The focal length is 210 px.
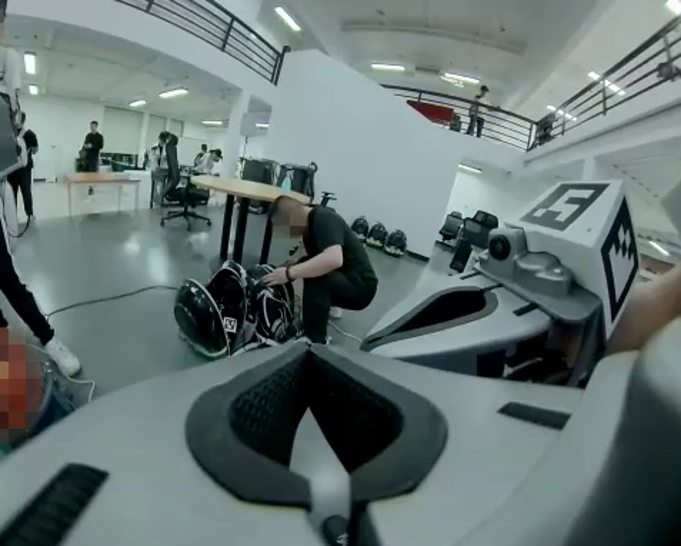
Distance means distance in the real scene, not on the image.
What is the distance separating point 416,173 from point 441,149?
2.076 feet

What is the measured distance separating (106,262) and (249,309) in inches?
57.66

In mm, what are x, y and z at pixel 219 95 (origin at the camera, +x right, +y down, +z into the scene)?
(-2511, -3780, 3183)

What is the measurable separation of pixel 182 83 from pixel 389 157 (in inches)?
171.93

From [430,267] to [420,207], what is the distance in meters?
1.055

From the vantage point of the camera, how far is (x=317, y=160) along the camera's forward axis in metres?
3.775

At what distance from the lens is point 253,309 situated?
1053 millimetres

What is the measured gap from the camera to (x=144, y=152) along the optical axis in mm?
4391

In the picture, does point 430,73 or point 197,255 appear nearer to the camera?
point 197,255

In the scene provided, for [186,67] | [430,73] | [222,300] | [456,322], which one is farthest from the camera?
[430,73]

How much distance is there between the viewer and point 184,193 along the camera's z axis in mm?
2064

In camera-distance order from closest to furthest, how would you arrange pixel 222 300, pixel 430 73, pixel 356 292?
pixel 222 300 → pixel 356 292 → pixel 430 73

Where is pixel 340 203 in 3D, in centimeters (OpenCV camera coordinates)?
(1.9, -130.0, 393.1)

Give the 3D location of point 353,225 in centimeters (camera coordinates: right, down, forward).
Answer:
(24.5, -86.4, 387.3)

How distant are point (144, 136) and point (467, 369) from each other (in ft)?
27.355

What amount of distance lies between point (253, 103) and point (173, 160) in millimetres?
2939

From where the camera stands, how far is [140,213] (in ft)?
7.376

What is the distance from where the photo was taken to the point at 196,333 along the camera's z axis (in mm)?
819

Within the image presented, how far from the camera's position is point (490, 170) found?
512.5 cm

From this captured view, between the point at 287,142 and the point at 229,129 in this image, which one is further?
the point at 287,142

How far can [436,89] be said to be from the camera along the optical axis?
592.7cm

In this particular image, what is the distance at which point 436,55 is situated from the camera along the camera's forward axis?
4656 millimetres

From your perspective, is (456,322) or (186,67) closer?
(456,322)
